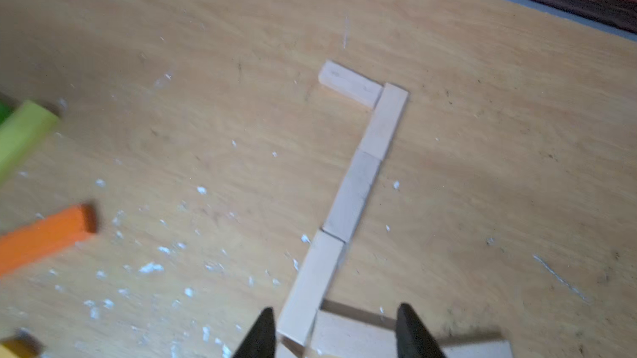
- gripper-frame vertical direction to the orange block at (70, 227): Down.
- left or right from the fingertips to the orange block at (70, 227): Left.
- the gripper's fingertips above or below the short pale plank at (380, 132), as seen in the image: Below.
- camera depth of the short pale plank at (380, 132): 31.8 cm.
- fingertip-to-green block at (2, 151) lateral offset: Left by 32.9 cm.
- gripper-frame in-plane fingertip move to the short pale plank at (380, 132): Right by 5.5 cm, then down by 2.9 cm.
